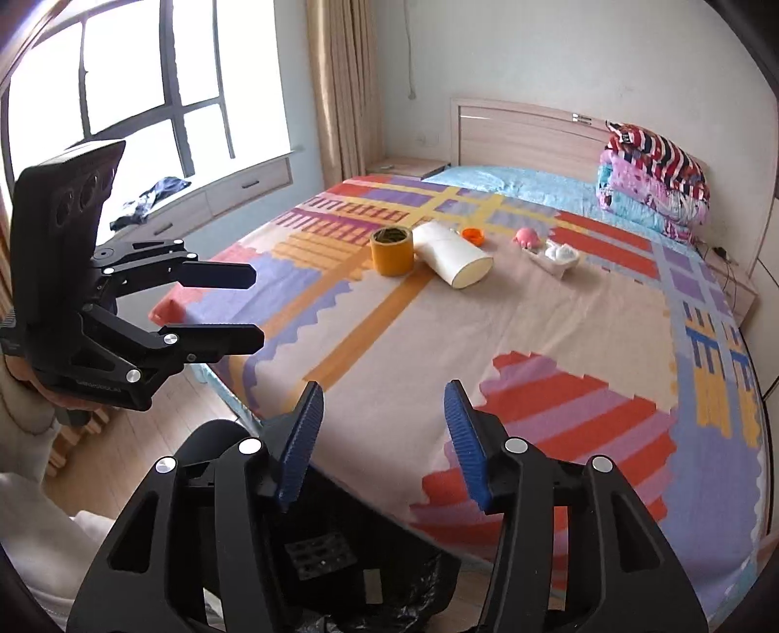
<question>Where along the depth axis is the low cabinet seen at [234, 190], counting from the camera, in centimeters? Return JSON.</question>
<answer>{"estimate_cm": 135.0}</answer>
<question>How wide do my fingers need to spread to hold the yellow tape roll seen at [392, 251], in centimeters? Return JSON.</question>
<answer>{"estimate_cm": 4.7}</answer>
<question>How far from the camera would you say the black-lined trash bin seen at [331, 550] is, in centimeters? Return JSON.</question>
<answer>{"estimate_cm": 32.3}</answer>
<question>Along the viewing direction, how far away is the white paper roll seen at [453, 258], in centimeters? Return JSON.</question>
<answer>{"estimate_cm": 29.7}</answer>
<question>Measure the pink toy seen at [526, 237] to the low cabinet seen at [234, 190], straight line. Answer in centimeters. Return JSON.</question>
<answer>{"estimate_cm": 153.8}</answer>
